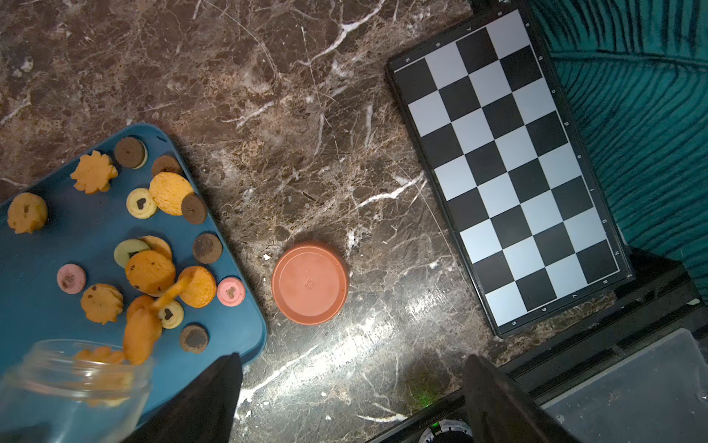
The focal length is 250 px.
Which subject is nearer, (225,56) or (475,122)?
(475,122)

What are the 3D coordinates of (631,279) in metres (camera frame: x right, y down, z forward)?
(0.272, 0.046, 0.239)

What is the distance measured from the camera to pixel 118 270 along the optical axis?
27.7 cm

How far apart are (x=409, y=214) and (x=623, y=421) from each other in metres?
0.308

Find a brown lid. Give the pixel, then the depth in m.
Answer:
(310,284), 0.259 m

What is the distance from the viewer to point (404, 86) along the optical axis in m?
0.239

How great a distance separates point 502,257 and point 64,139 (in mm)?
486

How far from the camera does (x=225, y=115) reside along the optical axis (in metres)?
0.273

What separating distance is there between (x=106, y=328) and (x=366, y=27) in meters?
0.425

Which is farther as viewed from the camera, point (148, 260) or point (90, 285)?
point (90, 285)

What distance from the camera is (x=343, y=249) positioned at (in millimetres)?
275

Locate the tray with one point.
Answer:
(38,265)

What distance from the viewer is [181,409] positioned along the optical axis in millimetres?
66

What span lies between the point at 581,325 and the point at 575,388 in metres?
0.063

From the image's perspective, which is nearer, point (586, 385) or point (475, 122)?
point (475, 122)

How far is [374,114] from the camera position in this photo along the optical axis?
269 mm

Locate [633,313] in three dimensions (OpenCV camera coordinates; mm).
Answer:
(306, 85, 267)

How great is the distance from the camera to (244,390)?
11.06 inches

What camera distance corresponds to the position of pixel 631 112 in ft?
0.784

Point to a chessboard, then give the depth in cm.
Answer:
(509, 172), 23.9 cm
